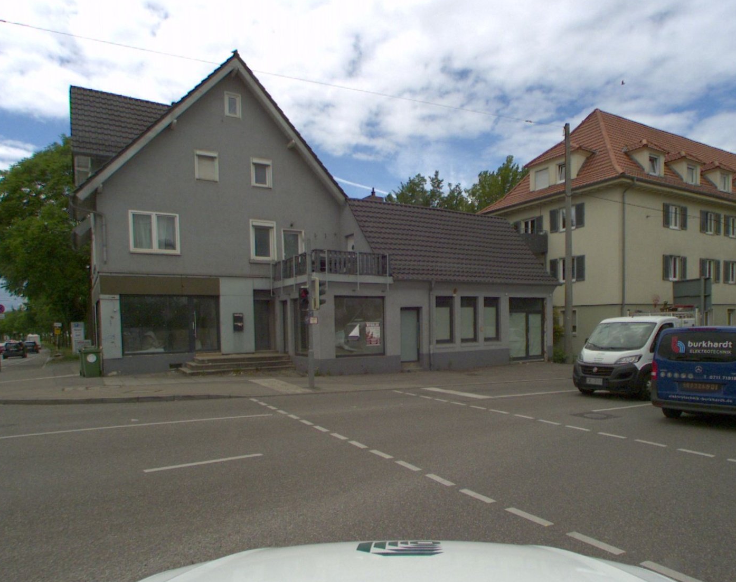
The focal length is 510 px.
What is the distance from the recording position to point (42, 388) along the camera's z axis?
14.6 metres

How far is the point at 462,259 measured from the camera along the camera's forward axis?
73.4ft

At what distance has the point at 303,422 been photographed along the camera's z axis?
30.3ft

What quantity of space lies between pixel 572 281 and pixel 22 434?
26427mm

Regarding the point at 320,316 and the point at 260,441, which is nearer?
the point at 260,441

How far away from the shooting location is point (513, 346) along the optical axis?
22.5 meters

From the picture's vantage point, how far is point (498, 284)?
21598 millimetres

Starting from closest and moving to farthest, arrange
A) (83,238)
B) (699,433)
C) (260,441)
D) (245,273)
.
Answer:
(260,441)
(699,433)
(245,273)
(83,238)

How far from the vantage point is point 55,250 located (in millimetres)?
30393

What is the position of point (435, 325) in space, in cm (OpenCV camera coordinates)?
(270, 137, 2018)

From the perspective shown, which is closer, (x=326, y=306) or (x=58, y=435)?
(x=58, y=435)

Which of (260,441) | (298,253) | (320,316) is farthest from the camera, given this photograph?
(298,253)

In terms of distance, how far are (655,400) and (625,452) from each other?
2843 mm

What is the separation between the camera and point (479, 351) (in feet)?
69.5

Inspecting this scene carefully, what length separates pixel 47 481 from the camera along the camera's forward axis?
215 inches

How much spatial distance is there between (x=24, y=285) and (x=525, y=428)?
3369 centimetres

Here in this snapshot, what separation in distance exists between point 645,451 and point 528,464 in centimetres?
203

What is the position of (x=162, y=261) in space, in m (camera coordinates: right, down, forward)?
(-7.54, -1.02, 19.47)

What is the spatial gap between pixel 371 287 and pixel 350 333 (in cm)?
403

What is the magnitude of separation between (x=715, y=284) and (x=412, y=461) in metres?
31.7

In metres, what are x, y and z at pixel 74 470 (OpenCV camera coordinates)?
(-3.43, 2.08, 5.96)

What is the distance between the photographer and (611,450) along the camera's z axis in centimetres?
706

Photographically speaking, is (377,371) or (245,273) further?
(245,273)
